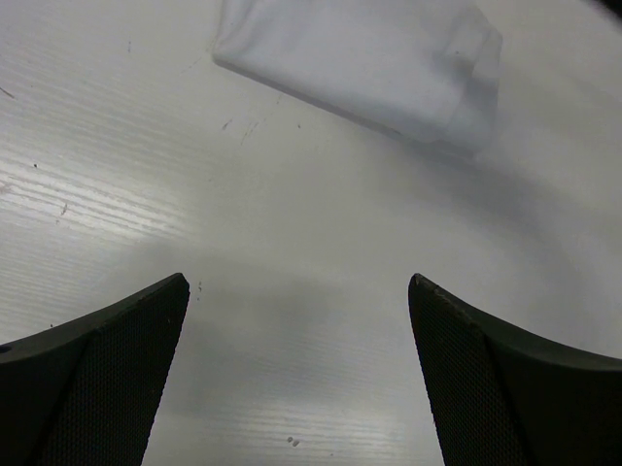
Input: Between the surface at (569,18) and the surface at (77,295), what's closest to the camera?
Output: The surface at (77,295) sits closer.
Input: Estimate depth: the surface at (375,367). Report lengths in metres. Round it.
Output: Its depth is about 0.28 meters.
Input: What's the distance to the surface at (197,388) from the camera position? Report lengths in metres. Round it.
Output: The surface at (197,388) sits about 0.23 meters away.
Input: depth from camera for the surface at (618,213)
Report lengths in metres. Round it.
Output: Roughly 0.40 meters from the viewpoint.
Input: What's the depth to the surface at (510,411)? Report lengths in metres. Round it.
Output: Roughly 0.07 meters from the viewpoint.
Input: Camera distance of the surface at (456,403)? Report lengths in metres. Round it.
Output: I'd estimate 0.10 meters.
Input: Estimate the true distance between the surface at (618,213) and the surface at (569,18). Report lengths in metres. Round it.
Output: Around 0.21 meters.
